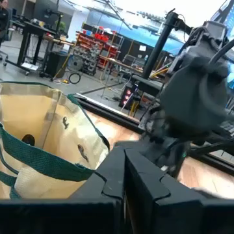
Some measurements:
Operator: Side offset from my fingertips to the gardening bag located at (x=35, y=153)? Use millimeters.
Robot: Looks like 67 mm to the left.
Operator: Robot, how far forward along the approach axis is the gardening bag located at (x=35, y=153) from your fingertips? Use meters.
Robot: Still 0.057 m.
